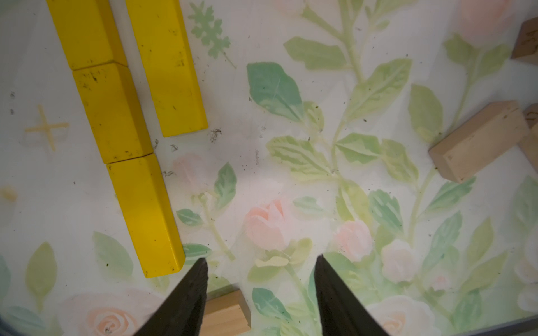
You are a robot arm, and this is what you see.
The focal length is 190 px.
In tool terms, how much left/right and up/down until the tool tip points at the short yellow block at 83,19?
[A] right: 11.1 centimeters and down: 11.0 centimeters
[B] left: 11.1 centimeters and up: 11.0 centimeters
[C] left: 11.1 centimeters and down: 11.0 centimeters
[D] right: 11.1 centimeters and up: 11.0 centimeters
[B]
Give me the side offset to the pale wood block at 477,132, measured from the fingertips.
[A] right: 16.0 centimeters
[B] left: 16.0 centimeters
[A]
Along the gripper's pointing direction, would the short yellow block at 83,19 lie beyond a 4.6 centimeters advance?
[A] Yes
[B] No
[A]
vertical offset of the pale wood block at 477,132 from the tool axis in the gripper's frame?
[A] up: 4.3 centimeters
[B] down: 4.3 centimeters
[A]
